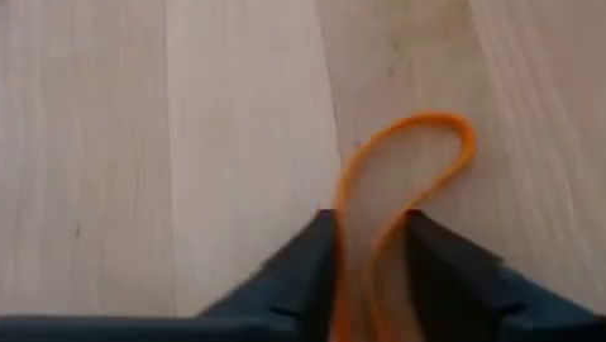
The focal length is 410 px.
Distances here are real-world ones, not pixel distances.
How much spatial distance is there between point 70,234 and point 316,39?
3.11 inches

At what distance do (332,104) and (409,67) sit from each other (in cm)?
2.4

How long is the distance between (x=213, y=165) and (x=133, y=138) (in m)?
0.021

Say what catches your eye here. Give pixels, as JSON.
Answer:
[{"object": "orange rubber band", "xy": [433, 137]}]

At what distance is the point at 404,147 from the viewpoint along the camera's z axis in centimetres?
10.5

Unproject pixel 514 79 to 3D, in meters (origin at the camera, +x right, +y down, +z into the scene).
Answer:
(0.058, -0.025, 0.108)

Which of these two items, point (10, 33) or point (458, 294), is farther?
point (10, 33)

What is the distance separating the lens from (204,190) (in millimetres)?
103

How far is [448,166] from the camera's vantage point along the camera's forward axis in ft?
0.339

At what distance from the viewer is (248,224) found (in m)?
0.101

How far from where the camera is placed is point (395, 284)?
0.098 m

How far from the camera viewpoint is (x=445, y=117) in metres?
0.106

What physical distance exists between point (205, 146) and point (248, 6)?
0.041 meters

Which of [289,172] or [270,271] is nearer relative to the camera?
[270,271]

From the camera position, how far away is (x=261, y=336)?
0.125 feet

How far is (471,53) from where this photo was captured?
11.0 cm

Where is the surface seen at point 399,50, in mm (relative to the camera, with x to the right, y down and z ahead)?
(26, -33, 110)

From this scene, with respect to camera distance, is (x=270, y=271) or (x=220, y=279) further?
(x=220, y=279)
